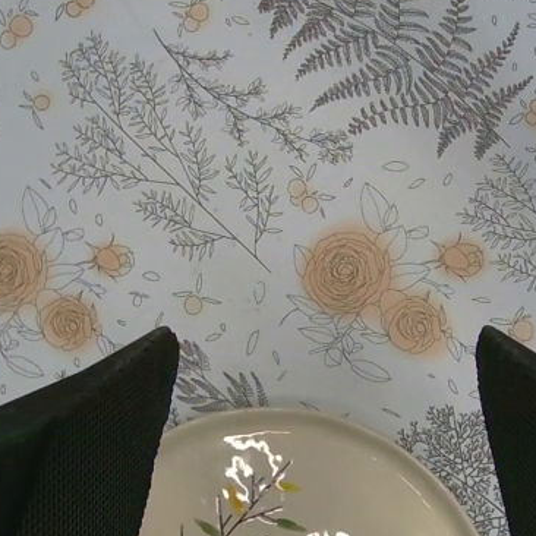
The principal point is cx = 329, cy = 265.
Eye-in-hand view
> Using the camera's axis convention (x right, y up, z backward), give the vector in centimetres that goes from the gripper's fingertips to the orange flower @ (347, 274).
(1.0, 1.5, -13.2)
